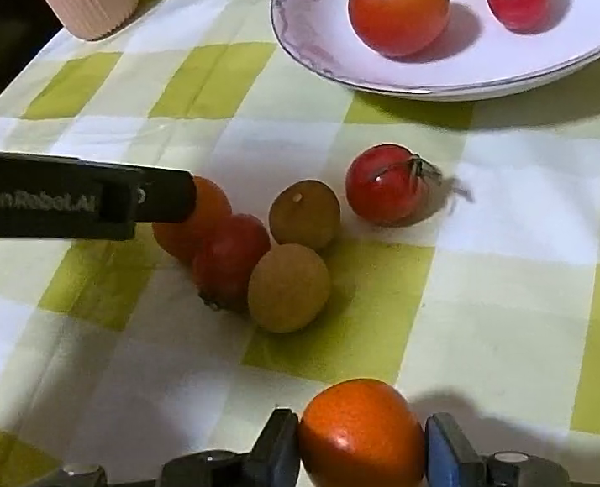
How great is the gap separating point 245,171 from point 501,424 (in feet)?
0.497

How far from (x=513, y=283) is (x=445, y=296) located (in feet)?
0.076

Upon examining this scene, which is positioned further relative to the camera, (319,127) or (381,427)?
(319,127)

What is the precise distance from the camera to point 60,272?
274mm

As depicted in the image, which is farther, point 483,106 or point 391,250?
point 483,106

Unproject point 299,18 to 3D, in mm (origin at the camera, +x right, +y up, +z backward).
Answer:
(-2, 105, -281)

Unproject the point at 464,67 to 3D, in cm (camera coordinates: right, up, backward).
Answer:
(6.8, 7.5, -25.2)

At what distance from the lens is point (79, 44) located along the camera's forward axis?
0.398 meters

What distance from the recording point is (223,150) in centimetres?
28.2

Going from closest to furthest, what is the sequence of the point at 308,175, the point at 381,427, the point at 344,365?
the point at 381,427 → the point at 344,365 → the point at 308,175

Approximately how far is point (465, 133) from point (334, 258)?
2.83 inches

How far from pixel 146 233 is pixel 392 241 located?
0.358 feet

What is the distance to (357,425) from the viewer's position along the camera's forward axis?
0.129 m

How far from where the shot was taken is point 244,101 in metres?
0.298

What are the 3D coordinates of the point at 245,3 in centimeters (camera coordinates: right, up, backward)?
(-3.4, 14.0, -35.0)

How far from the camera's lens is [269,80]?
0.986ft

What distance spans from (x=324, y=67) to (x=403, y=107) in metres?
0.038

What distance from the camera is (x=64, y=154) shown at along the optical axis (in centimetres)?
32.5

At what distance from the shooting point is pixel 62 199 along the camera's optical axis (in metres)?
0.148

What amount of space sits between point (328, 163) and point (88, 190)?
0.122 meters

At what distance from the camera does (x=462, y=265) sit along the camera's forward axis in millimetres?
207

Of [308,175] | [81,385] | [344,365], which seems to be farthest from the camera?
[308,175]
